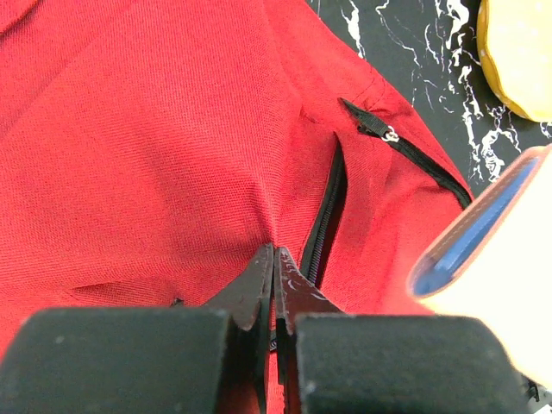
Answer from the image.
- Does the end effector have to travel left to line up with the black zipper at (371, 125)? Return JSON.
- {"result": false}
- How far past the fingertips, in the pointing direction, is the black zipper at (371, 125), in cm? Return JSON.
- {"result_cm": 13.2}
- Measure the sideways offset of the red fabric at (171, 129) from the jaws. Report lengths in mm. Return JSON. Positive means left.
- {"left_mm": 45}
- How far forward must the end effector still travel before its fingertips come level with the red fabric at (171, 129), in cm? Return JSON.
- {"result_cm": 4.0}
